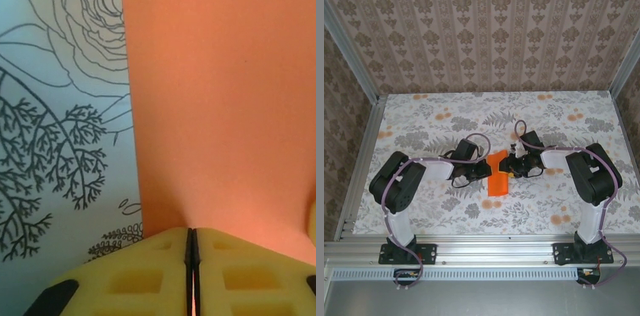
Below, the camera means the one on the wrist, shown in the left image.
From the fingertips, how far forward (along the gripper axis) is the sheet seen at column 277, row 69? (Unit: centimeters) 2.5 centimeters.
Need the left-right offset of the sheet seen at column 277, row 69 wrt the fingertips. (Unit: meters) Right: 0.025 meters.
